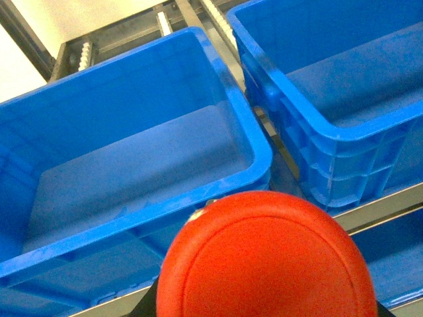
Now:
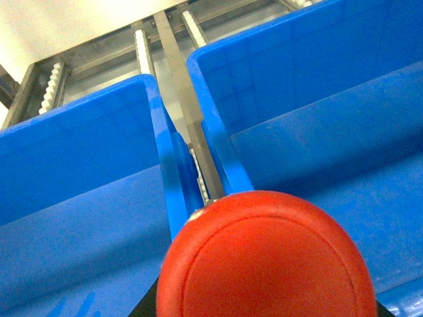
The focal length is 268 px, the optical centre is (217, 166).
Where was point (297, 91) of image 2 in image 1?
[310, 48]
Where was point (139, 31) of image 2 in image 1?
[161, 13]
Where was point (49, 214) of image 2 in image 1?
[103, 152]
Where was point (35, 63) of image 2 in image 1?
[66, 42]
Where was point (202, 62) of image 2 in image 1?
[238, 17]
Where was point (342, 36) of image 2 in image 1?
out of view
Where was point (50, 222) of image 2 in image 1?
[105, 158]
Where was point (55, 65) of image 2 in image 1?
[84, 44]
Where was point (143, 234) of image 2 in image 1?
[186, 160]
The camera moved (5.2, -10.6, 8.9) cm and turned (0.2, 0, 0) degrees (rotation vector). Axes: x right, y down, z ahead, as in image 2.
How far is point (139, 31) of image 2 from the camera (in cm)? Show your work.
In image 1: (161, 13)
Lens distortion: small
With the camera's turn undone = (161, 13) rotated by (-0.2, 0, 0) degrees = (161, 14)
Disparity in x = 161 − 139 = 22 px
Pixels from centre = 161 − 217 = -56 px
Depth = (focal length × move right − pixels from centre × move ahead) ÷ disparity = (268 × 5.2 − (-56) × 8.9) ÷ 22 = (1393.6 − (-498.4)) ÷ 22 = 1892 ÷ 22 = 86.0 cm
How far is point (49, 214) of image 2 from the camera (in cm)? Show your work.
In image 1: (103, 152)
Lens distortion: small
With the camera's turn undone = (103, 152) rotated by (-0.2, 0, 0) degrees = (103, 153)
Disparity in y = 153 − 214 = -61 px
Pixels from centre = 153 − 166 = -13 px
Depth = (focal length × move down − pixels from centre × move ahead) ÷ disparity = (268 × (-10.6) − (-13) × 8.9) ÷ (-61) = (-2840.8 − (-115.7)) ÷ (-61) = -2725.1 ÷ (-61) = 44.7 cm
